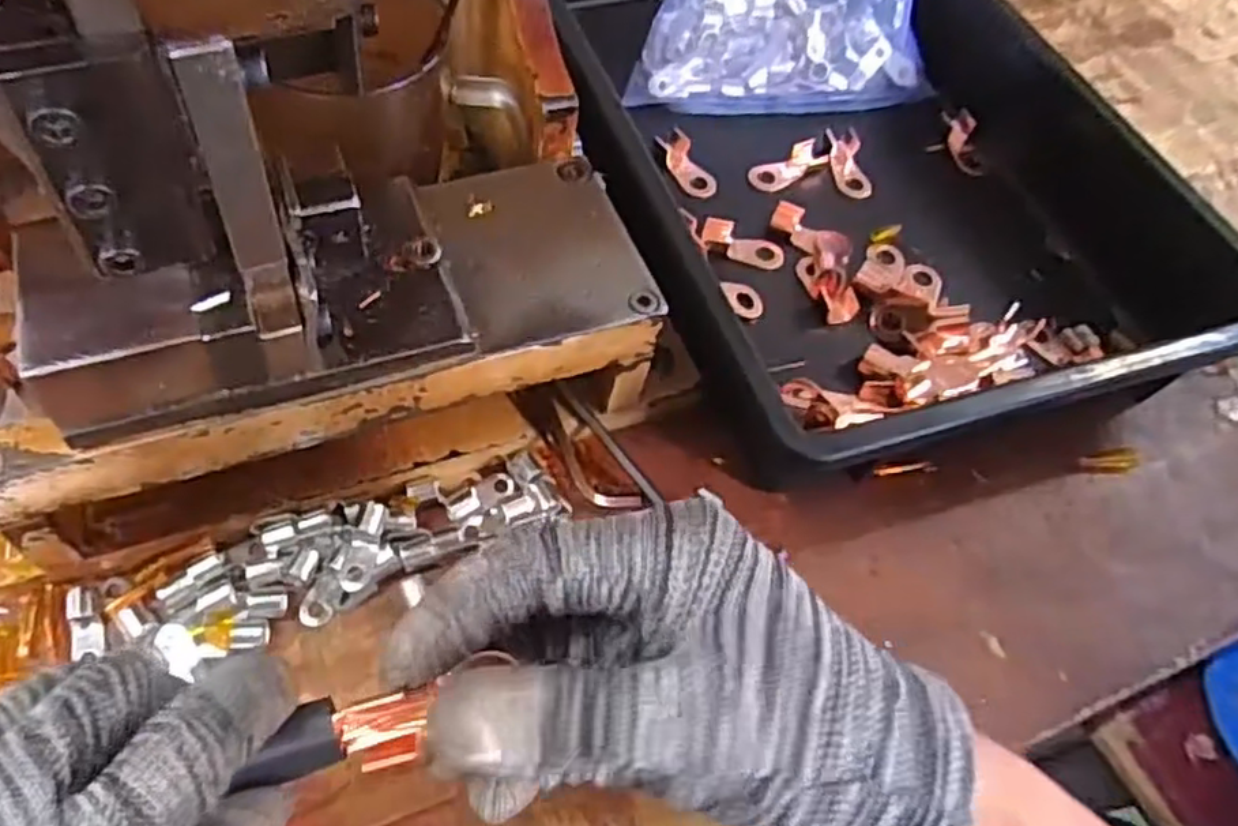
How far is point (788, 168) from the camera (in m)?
0.47
